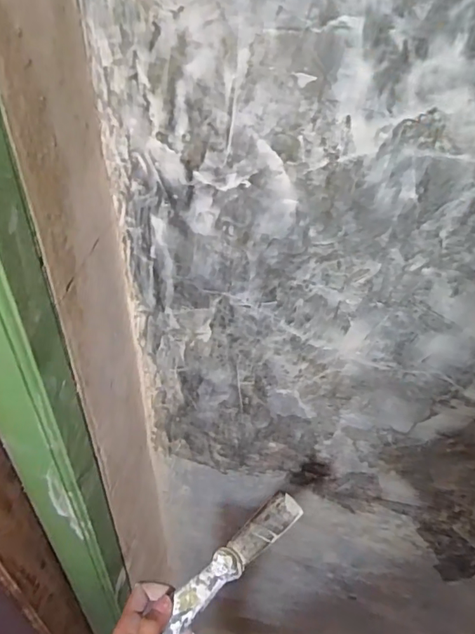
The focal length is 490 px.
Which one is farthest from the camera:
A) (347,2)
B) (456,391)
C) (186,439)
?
(186,439)

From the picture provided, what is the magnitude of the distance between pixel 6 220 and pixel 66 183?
0.079m

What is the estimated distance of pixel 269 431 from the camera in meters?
0.717

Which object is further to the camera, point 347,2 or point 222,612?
point 222,612

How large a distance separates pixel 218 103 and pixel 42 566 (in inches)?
26.09

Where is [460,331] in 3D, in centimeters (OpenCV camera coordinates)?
(24.3, 1.6, 52.2)

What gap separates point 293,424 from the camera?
69.7 centimetres

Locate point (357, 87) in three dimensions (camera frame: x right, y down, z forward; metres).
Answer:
(0.095, -0.180, 0.399)

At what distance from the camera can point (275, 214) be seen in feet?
1.587

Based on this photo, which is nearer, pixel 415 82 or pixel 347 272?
pixel 415 82

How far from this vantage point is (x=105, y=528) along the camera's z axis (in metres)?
0.689

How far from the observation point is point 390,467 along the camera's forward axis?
0.708 metres

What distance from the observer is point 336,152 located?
43.4 centimetres

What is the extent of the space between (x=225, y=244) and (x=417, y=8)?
25.8 centimetres

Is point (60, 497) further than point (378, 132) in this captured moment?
Yes

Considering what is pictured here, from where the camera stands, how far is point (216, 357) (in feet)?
2.100

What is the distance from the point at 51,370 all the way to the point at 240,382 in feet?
0.867

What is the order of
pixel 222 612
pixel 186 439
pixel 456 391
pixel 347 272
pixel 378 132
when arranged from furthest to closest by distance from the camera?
pixel 222 612 > pixel 186 439 > pixel 456 391 > pixel 347 272 > pixel 378 132

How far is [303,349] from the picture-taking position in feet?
1.947

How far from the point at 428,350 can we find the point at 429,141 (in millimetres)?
239

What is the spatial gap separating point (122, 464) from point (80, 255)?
0.351 m

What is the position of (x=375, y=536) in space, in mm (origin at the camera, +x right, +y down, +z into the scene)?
(250, 397, 850)

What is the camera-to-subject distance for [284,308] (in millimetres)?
559
